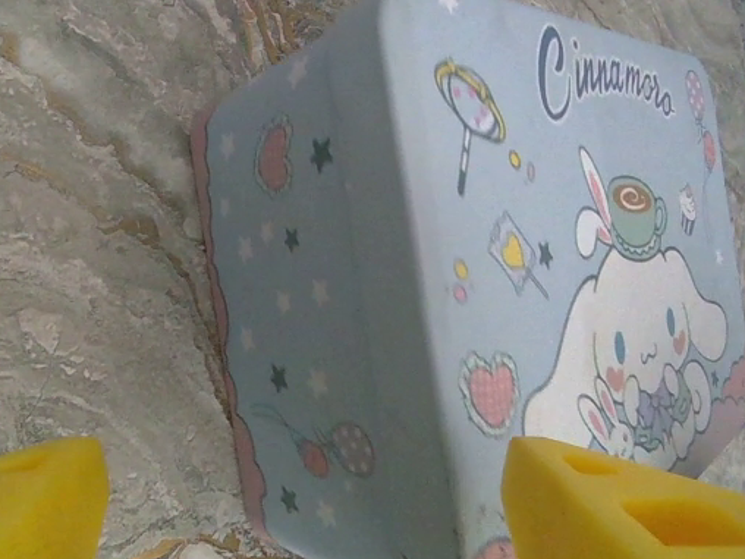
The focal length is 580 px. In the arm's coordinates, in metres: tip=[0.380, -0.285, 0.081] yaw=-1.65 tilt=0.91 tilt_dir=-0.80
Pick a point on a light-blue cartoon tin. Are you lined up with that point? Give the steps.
Light-blue cartoon tin: pixel (480, 267)
Spot straight below the gripper: (141, 434)
Offset right in the image: about 0.029 m
Offset up in the image: about 0.033 m
Image right, in the arm's axes = (cos(yaw), sin(yaw)) = (cos(-1.65), sin(-1.65)) = (-0.079, -0.997)
Image up, in the arm's axes = (-sin(yaw), cos(yaw)) = (0.997, -0.079)
Move = offset right * image right + offset up * image up = 0.029 * (-0.079, -0.997) + 0.033 * (0.997, -0.079) = (0.031, -0.032) m
Target = tip + move = (0.380, -0.285) + (0.031, -0.032) = (0.411, -0.317) m
Length of the move = sqrt(0.031^2 + (-0.032)^2) = 0.045 m
Lined up (within 0.02 m)? 0.045 >= 0.02, so no
